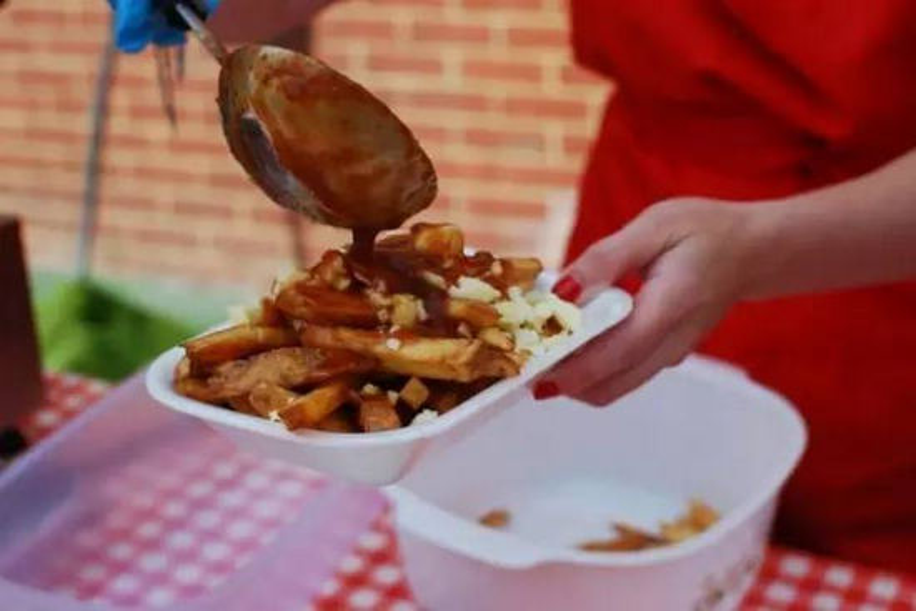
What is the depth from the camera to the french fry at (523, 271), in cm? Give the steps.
Edge pixels: (501, 268), (543, 268)
Actual size across the view ≈ 1.8 cm
Size in pixels = 543 - 501 = 42 px
Focal length ≈ 2170 px
Depth = focal length · actual size / size in pixels = 2170 · 1.8 / 42 = 93.0 cm
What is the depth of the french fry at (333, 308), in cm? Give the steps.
Edge pixels: (275, 297), (377, 314)
Actual size across the view ≈ 4.1 cm
Size in pixels = √((377 - 275)² + (314 - 297)²) = 103 px
Depth = focal length · actual size / size in pixels = 2170 · 4.1 / 103 = 86.4 cm
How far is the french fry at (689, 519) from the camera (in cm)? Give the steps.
Edge pixels: (666, 542), (711, 506)
Actual size across the view ≈ 2.9 cm
Size in pixels = √((711 - 666)² + (542 - 506)²) = 58 px
Depth = focal length · actual size / size in pixels = 2170 · 2.9 / 58 = 108.5 cm
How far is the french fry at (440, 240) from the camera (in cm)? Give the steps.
Edge pixels: (411, 239), (464, 240)
Actual size across the view ≈ 2.2 cm
Size in pixels = √((464 - 411)² + (240 - 239)²) = 53 px
Depth = focal length · actual size / size in pixels = 2170 · 2.2 / 53 = 90.1 cm
